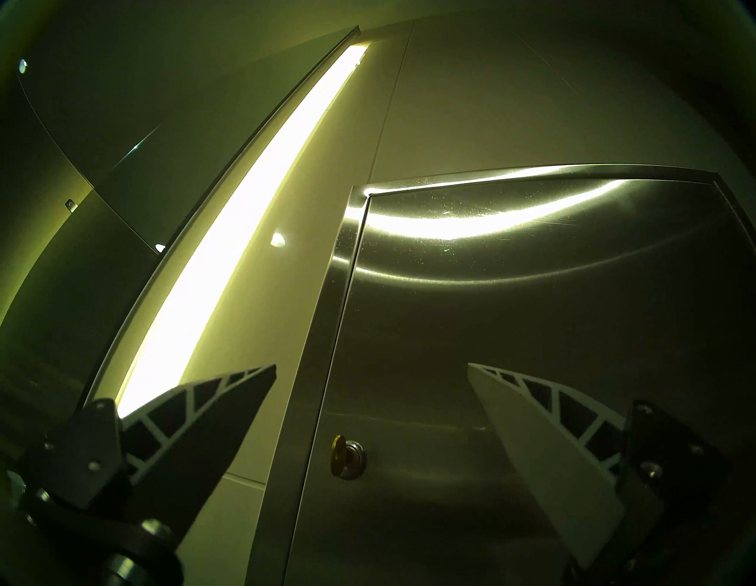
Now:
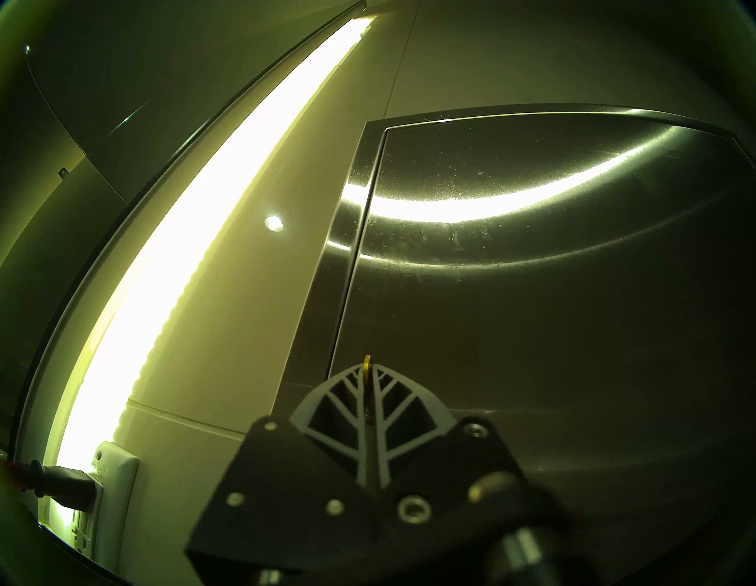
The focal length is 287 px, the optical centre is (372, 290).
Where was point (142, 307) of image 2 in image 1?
[162, 362]
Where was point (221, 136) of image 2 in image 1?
[223, 198]
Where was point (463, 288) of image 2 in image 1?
[420, 365]
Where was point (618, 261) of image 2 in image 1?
[553, 343]
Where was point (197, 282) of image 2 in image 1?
[208, 342]
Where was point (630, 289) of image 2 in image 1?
[559, 370]
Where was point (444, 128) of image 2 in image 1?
[419, 196]
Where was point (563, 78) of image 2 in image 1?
[540, 127]
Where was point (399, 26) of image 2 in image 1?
[391, 57]
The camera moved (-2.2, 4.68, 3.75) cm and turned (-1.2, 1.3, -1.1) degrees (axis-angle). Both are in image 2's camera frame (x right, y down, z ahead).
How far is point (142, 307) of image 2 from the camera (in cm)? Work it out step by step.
Match in image 1: (162, 362)
Lens distortion: too large to triangulate
Estimated depth ≈ 21.3 cm
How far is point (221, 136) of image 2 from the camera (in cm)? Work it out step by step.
Match in image 1: (223, 198)
Lens distortion: too large to triangulate
Estimated depth ≈ 29.2 cm
